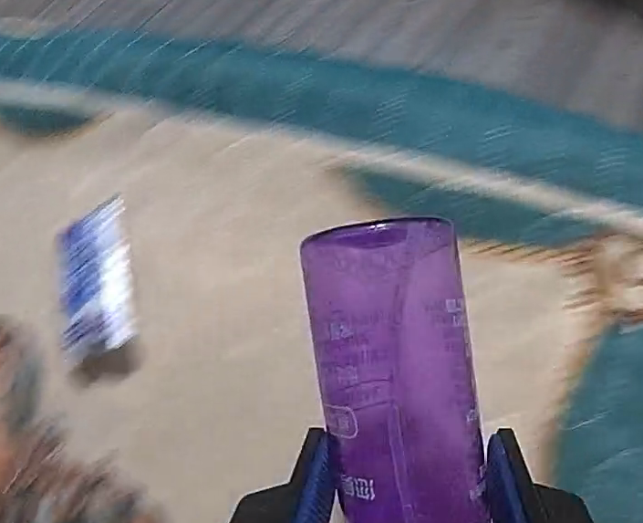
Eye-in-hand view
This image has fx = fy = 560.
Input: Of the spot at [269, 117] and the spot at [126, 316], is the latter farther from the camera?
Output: no
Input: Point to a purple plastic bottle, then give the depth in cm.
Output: [396, 391], 10 cm
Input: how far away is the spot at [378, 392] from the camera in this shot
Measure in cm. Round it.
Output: 10
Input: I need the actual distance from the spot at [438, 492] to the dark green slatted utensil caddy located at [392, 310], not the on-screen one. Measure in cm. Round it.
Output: not in this picture
